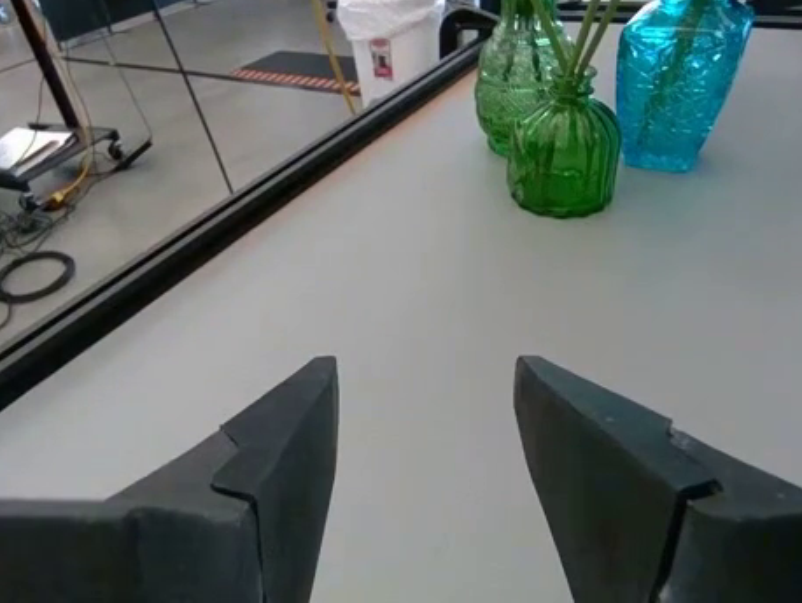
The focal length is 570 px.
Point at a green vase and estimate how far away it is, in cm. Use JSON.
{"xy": [564, 156], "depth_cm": 33.8}
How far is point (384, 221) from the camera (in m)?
0.38
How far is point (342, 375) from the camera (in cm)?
27.3
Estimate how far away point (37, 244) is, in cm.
236.7
